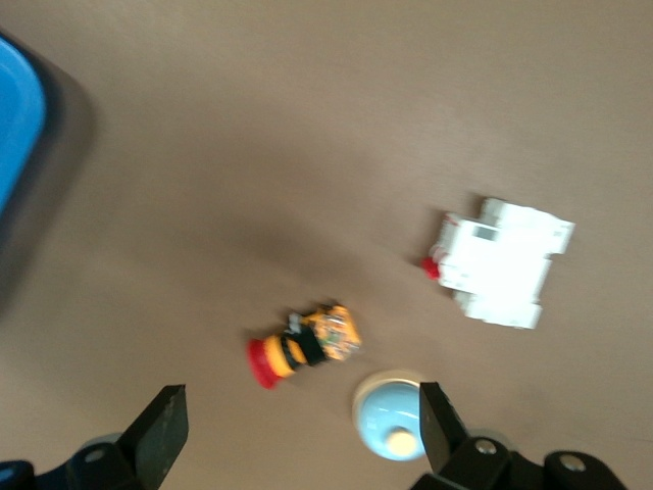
What's the distance from my viewpoint to the spot at (382, 401)?

Approx. 28.2 cm

What's nearer the camera in this picture, the spot at (602, 413) or the spot at (600, 159)?

The spot at (600, 159)

distance from camera to the spot at (596, 102)?

Approx. 25.4 cm

